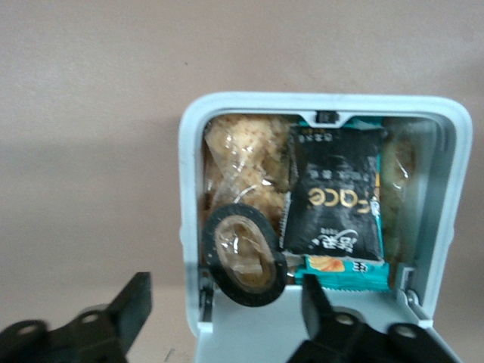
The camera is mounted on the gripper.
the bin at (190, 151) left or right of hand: left
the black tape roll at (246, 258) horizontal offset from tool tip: right 11mm
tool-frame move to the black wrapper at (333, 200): right 59mm / up 54mm / forward 1mm
